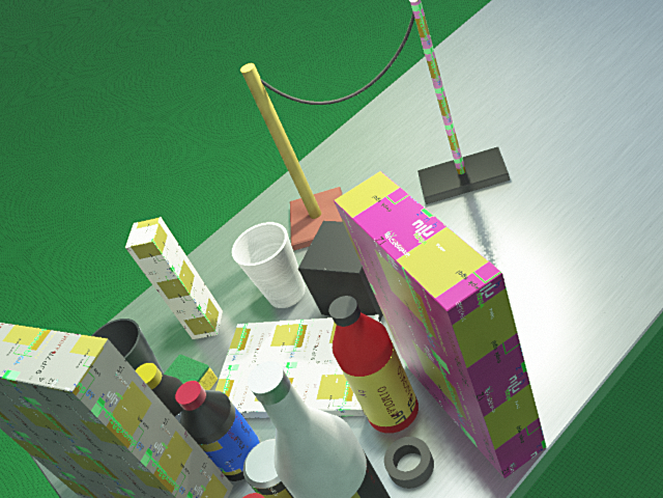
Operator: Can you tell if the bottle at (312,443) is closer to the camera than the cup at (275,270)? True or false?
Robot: true
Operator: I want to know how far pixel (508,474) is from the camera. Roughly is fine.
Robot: around 79 centimetres
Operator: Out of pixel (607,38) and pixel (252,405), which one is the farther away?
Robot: pixel (607,38)
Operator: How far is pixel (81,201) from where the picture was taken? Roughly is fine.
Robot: around 272 centimetres
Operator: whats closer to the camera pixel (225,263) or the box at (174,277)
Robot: the box at (174,277)
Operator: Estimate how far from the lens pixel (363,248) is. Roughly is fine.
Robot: around 76 centimetres
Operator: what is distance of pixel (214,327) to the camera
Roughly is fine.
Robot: around 108 centimetres
